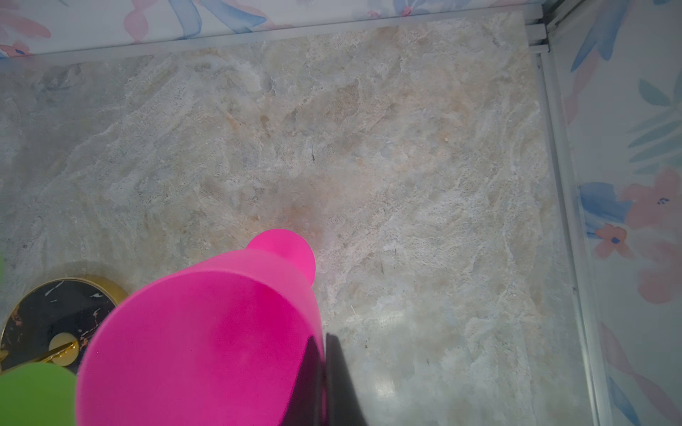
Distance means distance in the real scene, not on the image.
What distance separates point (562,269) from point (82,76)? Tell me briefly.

approx 67.6 cm

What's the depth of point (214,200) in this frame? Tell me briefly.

Approximately 31.1 cm.

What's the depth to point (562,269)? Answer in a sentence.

It's 30.3 cm away.

